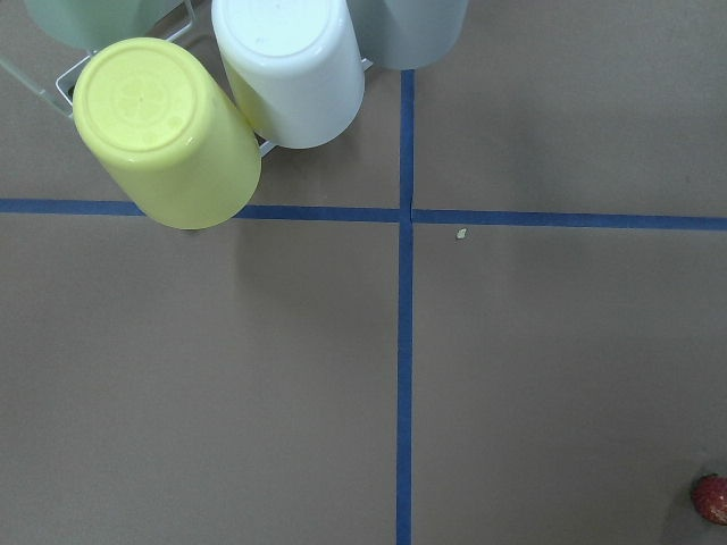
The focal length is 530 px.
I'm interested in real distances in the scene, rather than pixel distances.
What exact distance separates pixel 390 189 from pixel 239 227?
10.8cm

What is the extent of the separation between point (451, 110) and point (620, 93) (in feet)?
0.412

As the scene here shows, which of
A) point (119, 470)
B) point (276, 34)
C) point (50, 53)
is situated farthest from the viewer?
point (50, 53)

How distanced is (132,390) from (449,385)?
21.1cm

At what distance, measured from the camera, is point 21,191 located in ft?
1.188

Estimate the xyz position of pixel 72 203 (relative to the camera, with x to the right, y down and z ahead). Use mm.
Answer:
(-201, -49, 363)

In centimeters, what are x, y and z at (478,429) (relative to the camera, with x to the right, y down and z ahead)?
(7.7, 10.4, 35.5)

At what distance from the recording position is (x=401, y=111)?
37.8cm

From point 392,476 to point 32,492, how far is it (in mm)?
234

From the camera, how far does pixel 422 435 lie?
35.3cm

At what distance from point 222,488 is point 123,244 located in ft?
0.579

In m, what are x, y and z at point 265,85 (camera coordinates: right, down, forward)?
(-0.043, -0.083, 0.231)

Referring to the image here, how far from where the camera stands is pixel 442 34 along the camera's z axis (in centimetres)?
28.5

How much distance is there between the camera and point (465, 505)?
349mm

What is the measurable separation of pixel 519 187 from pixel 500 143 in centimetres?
3.5

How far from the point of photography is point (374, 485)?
349 millimetres

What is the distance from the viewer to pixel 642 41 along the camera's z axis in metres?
0.390

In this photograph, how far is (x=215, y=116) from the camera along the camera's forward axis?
0.219 metres

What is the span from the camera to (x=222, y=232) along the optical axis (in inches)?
14.33

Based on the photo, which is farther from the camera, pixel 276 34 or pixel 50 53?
pixel 50 53

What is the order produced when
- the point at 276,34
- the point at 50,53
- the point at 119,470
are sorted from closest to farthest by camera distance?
the point at 276,34
the point at 119,470
the point at 50,53

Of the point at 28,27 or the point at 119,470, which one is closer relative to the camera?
the point at 119,470
